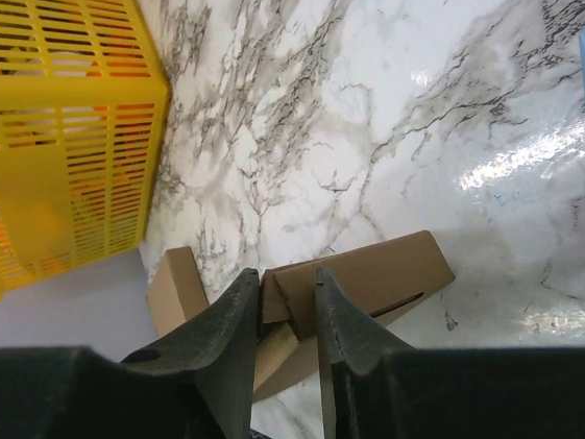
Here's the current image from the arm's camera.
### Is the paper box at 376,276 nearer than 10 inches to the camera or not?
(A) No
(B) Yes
B

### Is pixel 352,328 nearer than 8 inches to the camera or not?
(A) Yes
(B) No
A

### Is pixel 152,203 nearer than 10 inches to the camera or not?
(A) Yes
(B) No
B

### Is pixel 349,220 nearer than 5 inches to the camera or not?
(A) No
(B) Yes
A

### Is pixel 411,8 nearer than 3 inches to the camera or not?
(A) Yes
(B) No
B

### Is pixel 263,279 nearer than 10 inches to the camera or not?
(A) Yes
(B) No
A

